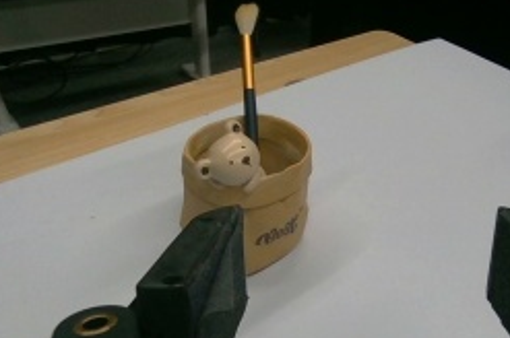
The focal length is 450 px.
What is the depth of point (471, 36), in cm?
98.2
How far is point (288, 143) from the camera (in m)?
0.300
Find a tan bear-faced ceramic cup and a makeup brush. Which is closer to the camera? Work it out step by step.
Tan bear-faced ceramic cup: at (267, 192), depth ≈ 25.7 cm
Makeup brush: at (246, 13), depth ≈ 28.4 cm
Compare the depths: 25.7 < 28.4
Answer: tan bear-faced ceramic cup
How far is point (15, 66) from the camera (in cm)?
183.0
